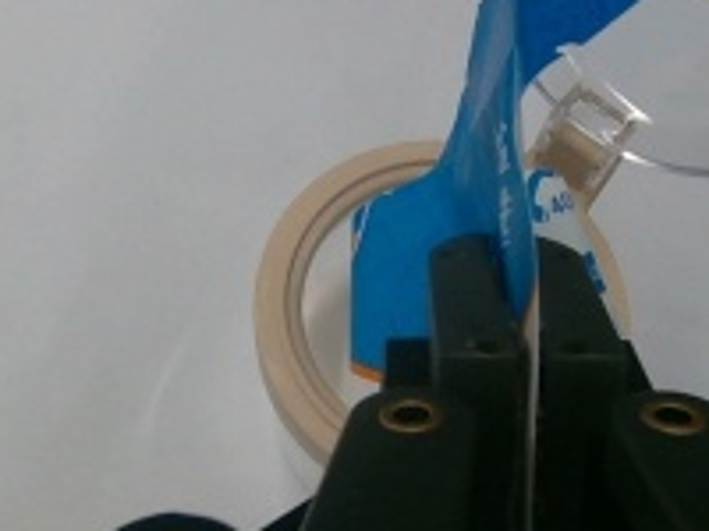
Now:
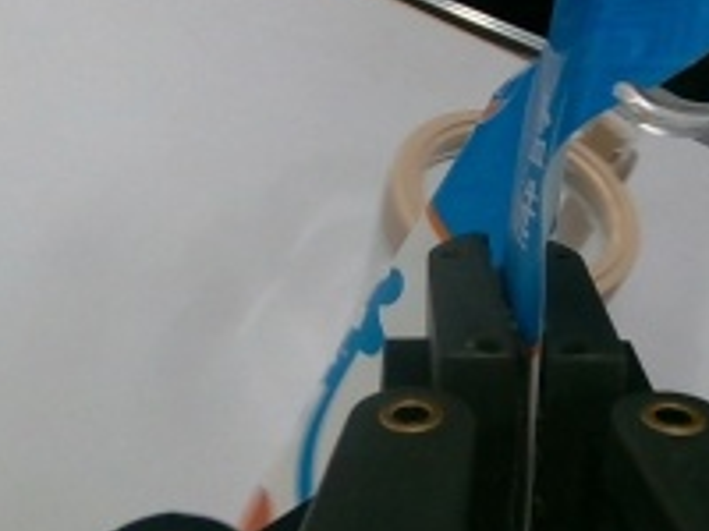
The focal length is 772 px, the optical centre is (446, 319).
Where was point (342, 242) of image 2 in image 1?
[256, 259]
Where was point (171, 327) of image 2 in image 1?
[56, 434]
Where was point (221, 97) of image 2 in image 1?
[68, 66]
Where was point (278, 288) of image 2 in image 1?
[182, 347]
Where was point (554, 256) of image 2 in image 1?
on the gripper
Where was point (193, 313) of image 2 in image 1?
[79, 407]
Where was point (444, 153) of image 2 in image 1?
[336, 224]
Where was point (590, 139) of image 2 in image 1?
[550, 151]
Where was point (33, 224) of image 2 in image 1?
out of view
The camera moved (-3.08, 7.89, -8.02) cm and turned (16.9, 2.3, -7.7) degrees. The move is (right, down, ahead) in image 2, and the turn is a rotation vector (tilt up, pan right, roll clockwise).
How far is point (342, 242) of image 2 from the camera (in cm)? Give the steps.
In image 1: (256, 259)
Lens distortion: small
Corrected for the turn = (256, 259) rotated by (-16.9, -2.3, 7.7) degrees = (214, 461)
Disparity in y = 461 - 242 = 219 px
Pixels from centre = 461 - 319 = 142 px
Depth = (focal length * move down - pixels from centre * move ahead) / disparity = (772 * 7.89 - 142 * (-8.02)) / 219 = (6091.08 - (-1138.84)) / 219 = 7229.92 / 219 = 33.0 cm
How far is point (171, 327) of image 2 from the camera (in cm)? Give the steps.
In image 1: (56, 434)
Lens distortion: small
Corrected for the turn = (56, 434) rotated by (-16.9, -2.3, 7.7) degrees = (-49, 626)
Disparity in y = 626 - 327 = 299 px
Pixels from centre = 626 - 319 = 307 px
Depth = (focal length * move down - pixels from centre * move ahead) / disparity = (772 * 7.89 - 307 * (-8.02)) / 299 = (6091.08 - (-2462.14)) / 299 = 8553.22 / 299 = 28.6 cm
